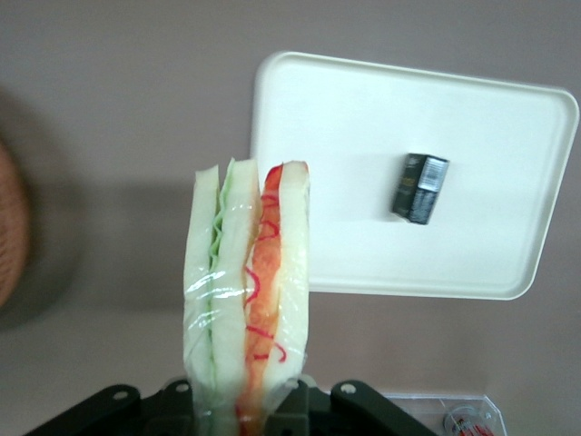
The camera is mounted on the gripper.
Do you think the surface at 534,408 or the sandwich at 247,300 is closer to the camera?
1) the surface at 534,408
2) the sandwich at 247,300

2

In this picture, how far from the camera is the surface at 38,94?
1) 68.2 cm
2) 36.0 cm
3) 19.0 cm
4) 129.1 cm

2

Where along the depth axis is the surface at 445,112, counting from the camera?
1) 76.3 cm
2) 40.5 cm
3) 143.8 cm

2

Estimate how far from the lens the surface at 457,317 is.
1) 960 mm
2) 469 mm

2

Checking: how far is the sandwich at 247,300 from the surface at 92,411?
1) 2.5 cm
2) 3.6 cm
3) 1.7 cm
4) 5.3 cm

4

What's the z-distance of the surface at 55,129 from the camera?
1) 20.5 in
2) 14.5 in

2

